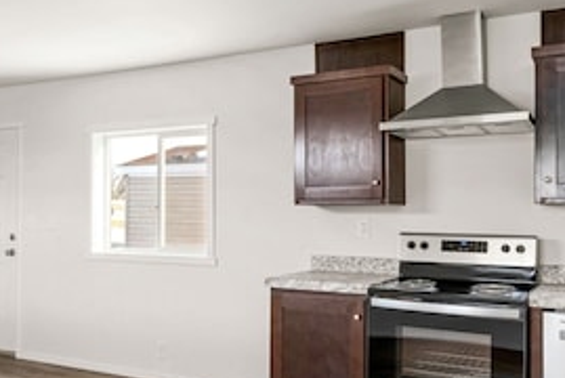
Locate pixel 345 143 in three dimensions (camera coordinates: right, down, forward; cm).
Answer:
(38, -27, 385)

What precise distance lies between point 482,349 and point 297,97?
1.85 meters

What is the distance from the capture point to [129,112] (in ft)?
16.9

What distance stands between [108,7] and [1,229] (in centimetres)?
310

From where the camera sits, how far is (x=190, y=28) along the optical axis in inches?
157

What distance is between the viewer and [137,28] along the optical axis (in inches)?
157

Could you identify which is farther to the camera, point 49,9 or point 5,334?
point 5,334

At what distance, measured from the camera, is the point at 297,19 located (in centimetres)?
380

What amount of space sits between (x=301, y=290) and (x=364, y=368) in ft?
1.84

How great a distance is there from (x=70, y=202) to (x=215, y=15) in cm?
249

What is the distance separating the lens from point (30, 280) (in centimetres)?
563

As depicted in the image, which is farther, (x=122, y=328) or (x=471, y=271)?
(x=122, y=328)

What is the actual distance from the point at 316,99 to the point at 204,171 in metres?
1.28

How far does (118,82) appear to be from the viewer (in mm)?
5237

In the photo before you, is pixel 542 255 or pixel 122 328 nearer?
pixel 542 255

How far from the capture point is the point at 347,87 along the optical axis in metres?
3.85

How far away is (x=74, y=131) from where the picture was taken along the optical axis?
17.9 ft

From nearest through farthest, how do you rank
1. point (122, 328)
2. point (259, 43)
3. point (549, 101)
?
point (549, 101), point (259, 43), point (122, 328)

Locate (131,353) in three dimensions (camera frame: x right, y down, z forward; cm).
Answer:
(-121, 132, 505)

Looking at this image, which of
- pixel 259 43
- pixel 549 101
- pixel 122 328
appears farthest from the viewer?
pixel 122 328

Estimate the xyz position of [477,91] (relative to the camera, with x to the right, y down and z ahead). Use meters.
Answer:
(1.08, -0.53, 3.56)

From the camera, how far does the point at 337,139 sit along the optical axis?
3873 millimetres

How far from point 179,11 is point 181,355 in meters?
2.54
